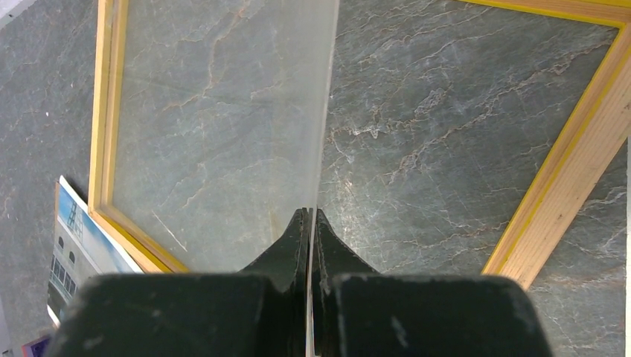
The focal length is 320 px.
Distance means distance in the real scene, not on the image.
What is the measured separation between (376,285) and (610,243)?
0.630ft

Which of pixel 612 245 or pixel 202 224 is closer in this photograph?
pixel 612 245

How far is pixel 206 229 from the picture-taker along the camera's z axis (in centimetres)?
32.1

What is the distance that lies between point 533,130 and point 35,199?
715 mm

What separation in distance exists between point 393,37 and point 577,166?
0.399ft

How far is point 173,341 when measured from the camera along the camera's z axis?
0.030 m

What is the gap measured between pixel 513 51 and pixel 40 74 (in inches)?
23.47

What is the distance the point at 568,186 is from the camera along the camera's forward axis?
0.498 feet

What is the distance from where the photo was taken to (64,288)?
1.757 feet

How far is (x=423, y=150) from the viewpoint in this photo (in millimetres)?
200

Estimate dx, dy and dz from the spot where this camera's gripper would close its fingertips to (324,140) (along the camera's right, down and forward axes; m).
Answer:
(0.010, -0.045, 0.086)

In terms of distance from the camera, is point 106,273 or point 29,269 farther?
point 29,269

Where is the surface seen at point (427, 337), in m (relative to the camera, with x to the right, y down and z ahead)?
(0.011, 0.015, 0.030)

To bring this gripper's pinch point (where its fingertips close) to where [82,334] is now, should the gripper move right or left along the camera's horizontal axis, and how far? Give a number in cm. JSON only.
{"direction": "left", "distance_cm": 2.0}

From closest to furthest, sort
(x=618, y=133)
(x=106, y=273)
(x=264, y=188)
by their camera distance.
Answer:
(x=618, y=133) → (x=264, y=188) → (x=106, y=273)

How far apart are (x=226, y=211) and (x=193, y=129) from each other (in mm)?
86

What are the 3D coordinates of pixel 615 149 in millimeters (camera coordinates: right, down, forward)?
(138, -14, 146)

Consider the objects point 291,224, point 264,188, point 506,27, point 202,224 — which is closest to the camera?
point 291,224

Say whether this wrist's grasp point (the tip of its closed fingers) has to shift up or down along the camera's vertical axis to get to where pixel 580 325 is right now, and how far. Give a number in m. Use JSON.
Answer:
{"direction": "down", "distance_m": 0.062}

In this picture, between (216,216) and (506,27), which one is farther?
(216,216)

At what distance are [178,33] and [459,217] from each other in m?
0.289

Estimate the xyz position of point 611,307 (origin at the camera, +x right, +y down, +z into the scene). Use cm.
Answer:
(15.2, 6.5, 16.4)

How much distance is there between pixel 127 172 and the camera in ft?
1.256

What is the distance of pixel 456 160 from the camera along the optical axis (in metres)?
0.191

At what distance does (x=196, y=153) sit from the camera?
312mm

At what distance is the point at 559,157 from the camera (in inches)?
6.31

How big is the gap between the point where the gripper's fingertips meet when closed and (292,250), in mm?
56
